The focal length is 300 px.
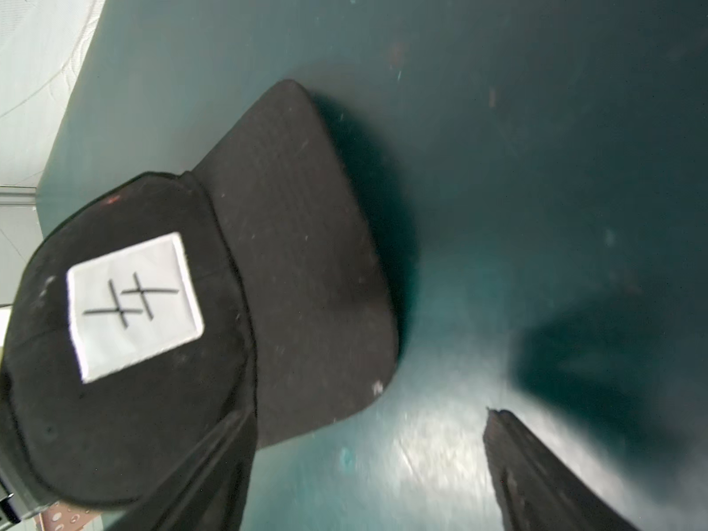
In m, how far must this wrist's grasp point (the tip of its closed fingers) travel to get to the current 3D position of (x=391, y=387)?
0.044

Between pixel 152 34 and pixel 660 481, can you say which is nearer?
pixel 660 481

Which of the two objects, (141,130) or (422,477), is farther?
(141,130)

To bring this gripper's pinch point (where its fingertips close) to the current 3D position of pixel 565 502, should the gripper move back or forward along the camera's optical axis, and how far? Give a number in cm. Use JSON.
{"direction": "back", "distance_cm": 3.7}

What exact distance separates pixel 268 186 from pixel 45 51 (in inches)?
18.93

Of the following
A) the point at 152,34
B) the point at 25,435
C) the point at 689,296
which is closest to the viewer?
the point at 689,296

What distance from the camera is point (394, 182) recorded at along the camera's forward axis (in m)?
0.125

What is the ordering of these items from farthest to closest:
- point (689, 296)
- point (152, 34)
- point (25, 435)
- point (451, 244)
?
point (152, 34) → point (25, 435) → point (451, 244) → point (689, 296)

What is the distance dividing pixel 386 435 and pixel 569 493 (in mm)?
93

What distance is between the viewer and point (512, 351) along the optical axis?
104 mm

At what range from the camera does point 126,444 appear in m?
0.141

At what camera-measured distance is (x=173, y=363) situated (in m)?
0.148

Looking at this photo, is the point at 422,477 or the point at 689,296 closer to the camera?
the point at 689,296

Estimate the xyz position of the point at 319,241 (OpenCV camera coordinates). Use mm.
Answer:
(-14, -10, 127)

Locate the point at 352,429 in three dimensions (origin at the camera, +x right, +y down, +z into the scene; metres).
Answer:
(0.000, 0.079, 0.157)

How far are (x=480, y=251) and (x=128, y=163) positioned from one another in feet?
1.184

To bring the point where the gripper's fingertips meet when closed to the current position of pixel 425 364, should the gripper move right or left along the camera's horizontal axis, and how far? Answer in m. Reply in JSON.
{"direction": "right", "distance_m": 0.026}

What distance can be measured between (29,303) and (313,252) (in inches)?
5.32

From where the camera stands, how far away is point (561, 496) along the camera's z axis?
61 mm

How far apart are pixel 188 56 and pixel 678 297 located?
0.965 feet

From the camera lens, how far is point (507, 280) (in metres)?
0.102

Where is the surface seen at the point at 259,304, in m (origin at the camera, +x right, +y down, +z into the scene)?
(-0.046, 0.018, 0.151)

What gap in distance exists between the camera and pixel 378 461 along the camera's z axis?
0.148 m

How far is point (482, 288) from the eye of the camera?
0.108 meters

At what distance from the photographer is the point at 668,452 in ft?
0.267

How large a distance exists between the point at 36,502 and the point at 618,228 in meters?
0.242

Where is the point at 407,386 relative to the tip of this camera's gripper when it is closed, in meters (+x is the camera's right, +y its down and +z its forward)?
(0.020, 0.002, 0.037)
